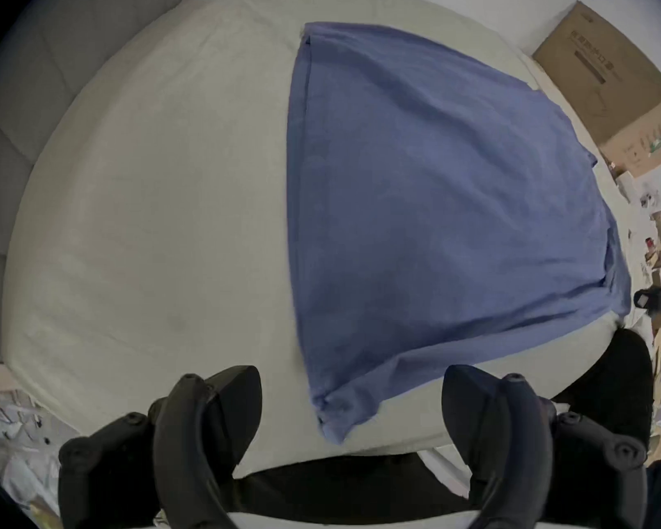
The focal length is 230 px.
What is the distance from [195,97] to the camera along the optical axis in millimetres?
170

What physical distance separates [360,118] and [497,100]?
0.242m

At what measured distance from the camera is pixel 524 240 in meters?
0.183

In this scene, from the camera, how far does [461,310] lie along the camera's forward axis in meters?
0.176

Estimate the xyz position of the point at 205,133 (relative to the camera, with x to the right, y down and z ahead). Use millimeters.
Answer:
(-107, -110, 161)

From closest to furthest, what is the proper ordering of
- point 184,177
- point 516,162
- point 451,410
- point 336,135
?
point 451,410 < point 184,177 < point 336,135 < point 516,162

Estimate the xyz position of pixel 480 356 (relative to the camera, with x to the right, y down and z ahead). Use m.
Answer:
(0.134, 0.083, 0.170)

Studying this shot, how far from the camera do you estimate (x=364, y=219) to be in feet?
0.556

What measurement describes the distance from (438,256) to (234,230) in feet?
0.510

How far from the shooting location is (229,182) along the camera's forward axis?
15.4cm

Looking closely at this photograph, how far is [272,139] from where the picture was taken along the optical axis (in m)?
0.165

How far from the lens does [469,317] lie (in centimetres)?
17.6

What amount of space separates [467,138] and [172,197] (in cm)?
28.1

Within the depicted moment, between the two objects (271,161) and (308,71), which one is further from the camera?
(308,71)

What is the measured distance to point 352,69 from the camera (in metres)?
0.200

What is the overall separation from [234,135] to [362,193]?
11.5cm

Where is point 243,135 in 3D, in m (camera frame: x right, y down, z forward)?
(-0.072, -0.103, 0.163)

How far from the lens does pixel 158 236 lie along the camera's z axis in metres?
0.142

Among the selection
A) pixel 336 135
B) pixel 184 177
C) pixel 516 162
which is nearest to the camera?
pixel 184 177

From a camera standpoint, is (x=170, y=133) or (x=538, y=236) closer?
(x=170, y=133)

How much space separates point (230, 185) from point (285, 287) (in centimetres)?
8.4

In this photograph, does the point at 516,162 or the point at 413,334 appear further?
the point at 516,162

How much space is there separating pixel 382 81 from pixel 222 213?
0.700 ft
